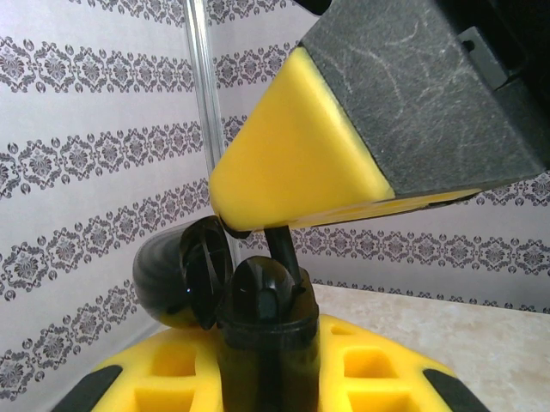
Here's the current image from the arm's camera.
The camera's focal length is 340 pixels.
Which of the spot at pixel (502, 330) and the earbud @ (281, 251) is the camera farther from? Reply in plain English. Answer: The spot at pixel (502, 330), it's more distant.
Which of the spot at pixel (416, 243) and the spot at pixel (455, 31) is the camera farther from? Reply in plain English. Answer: The spot at pixel (416, 243), it's more distant.
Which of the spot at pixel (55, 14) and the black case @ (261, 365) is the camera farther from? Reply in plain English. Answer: The spot at pixel (55, 14), it's more distant.
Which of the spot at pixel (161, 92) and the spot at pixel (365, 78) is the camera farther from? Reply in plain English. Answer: The spot at pixel (161, 92), it's more distant.
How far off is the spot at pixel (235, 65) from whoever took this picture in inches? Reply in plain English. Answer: It's 29.5 inches away.
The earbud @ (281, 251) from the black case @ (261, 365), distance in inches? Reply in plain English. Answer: 1.2 inches or so.
